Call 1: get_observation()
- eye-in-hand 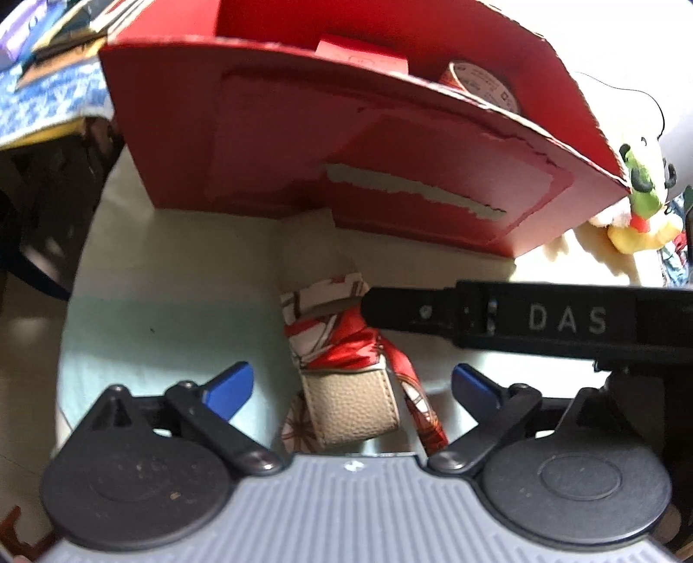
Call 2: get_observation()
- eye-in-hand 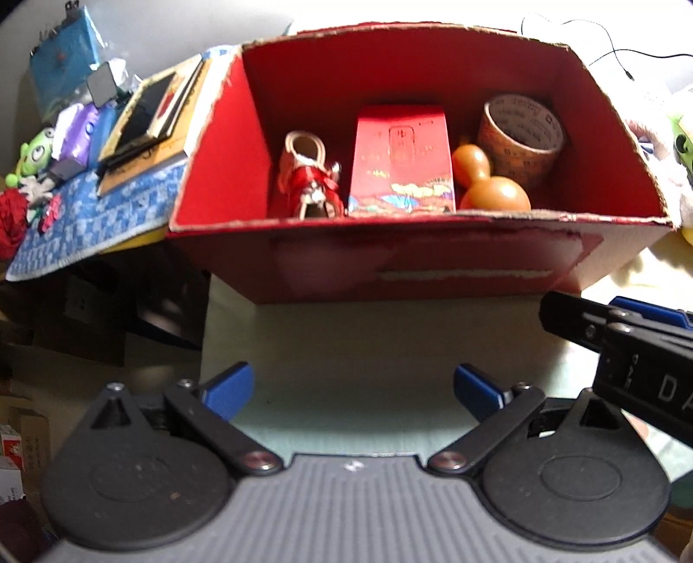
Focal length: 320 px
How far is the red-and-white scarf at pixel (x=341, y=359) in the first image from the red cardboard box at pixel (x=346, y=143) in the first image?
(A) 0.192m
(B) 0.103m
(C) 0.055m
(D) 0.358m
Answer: B
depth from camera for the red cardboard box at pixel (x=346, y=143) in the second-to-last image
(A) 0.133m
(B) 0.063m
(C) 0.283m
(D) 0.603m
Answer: A
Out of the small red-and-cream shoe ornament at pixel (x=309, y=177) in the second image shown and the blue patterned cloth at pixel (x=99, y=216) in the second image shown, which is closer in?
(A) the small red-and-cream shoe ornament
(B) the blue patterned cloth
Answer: A
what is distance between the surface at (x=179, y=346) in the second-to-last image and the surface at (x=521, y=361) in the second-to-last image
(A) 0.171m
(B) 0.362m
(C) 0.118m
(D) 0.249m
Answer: D
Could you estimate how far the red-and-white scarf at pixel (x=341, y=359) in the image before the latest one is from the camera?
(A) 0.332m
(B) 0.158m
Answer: B
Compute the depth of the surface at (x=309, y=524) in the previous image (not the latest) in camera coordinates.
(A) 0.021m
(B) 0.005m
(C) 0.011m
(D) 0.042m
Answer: D
